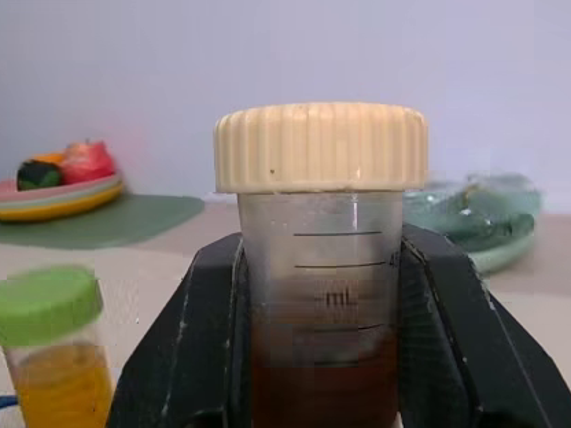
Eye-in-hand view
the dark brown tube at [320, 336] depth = 80 mm
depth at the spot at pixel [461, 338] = 66 mm
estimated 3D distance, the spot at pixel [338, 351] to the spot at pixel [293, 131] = 33 mm
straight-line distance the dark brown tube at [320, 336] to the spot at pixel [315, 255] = 12 mm
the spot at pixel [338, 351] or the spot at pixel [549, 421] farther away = the spot at pixel [338, 351]
